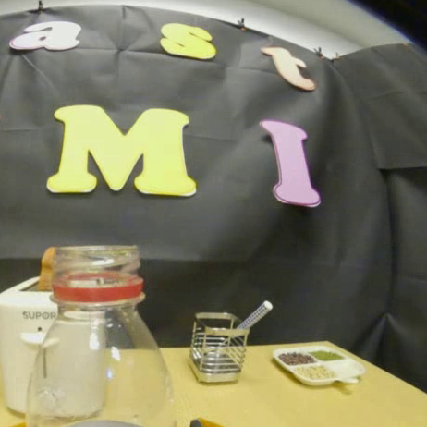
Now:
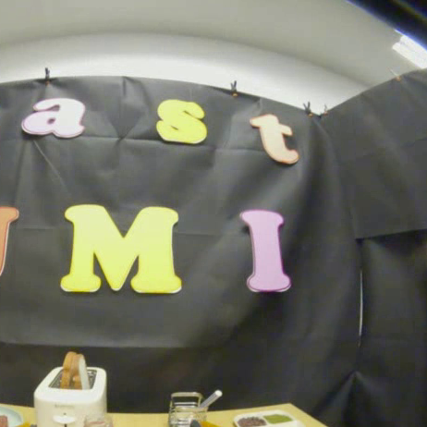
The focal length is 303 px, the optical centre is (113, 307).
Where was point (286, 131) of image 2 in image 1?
[299, 63]
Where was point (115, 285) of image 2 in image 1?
[115, 184]
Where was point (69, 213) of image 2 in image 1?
[60, 112]
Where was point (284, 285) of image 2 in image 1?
[313, 200]
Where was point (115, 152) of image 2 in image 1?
[115, 61]
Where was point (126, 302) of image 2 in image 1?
[128, 206]
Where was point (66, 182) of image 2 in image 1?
[57, 86]
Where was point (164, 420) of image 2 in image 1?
[184, 356]
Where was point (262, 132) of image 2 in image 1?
[275, 59]
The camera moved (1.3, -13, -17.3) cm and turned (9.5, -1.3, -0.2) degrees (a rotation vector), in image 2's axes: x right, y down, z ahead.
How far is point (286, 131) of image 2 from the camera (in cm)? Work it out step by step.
Same point in image 1: (299, 63)
Lens distortion: too large to triangulate
Depth by eye ≈ 89.0 cm
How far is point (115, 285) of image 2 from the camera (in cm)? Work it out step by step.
Same point in image 1: (115, 184)
Lens distortion: too large to triangulate
Depth by eye ≈ 83.5 cm
